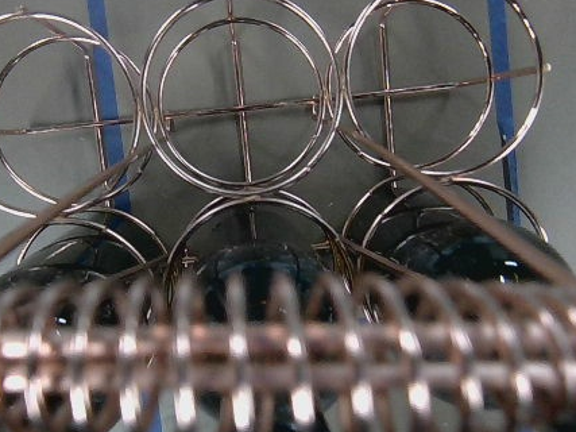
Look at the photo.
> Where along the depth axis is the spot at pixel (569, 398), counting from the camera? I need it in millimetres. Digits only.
123
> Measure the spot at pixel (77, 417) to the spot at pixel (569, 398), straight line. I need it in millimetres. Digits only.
95
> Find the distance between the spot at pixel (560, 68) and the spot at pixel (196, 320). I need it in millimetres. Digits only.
284
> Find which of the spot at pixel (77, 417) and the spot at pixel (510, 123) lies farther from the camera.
spot at pixel (510, 123)
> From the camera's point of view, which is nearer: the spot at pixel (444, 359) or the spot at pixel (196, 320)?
spot at pixel (444, 359)
